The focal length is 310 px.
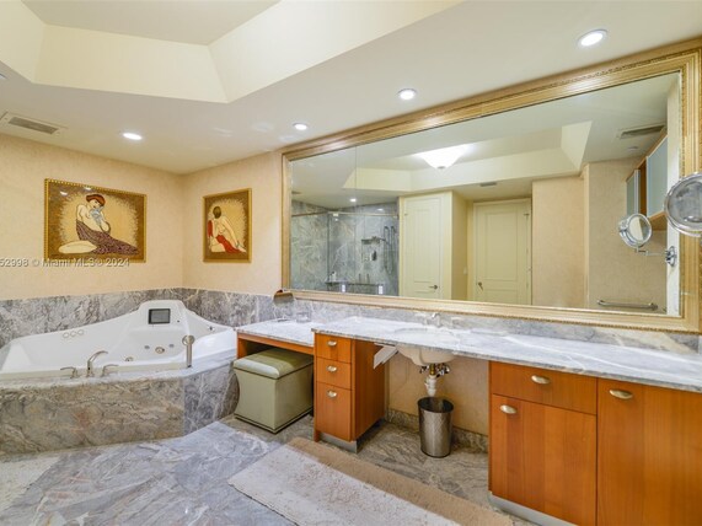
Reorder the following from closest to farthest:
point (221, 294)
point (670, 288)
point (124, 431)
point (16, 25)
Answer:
point (670, 288)
point (16, 25)
point (124, 431)
point (221, 294)

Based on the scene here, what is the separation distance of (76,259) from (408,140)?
3.64 m

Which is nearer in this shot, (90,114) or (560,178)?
(560,178)

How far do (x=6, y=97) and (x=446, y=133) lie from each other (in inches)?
126

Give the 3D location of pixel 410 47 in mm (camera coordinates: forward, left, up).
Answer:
(1645, -327, 1170)

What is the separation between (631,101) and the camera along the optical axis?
1.70 metres

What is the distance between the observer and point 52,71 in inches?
82.9

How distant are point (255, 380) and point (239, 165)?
2426mm

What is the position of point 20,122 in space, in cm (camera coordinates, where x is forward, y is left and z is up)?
(272, 277, 119)

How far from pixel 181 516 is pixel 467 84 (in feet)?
10.1

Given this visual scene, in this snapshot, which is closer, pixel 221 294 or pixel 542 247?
pixel 542 247

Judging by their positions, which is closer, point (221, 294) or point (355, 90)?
point (355, 90)

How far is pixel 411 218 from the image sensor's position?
2596mm

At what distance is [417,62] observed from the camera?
5.80 feet

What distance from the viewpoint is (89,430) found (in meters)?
2.36

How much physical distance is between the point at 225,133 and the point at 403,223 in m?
1.84

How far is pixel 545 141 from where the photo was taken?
6.45 feet

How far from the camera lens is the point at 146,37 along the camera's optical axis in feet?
6.94

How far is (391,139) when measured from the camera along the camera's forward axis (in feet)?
8.48

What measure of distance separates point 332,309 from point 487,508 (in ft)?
5.92

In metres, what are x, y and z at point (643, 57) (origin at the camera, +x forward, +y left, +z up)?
(1.61, -1.62, 1.14)

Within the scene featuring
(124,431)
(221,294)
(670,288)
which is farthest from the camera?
(221,294)

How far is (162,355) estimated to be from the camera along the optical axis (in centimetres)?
352
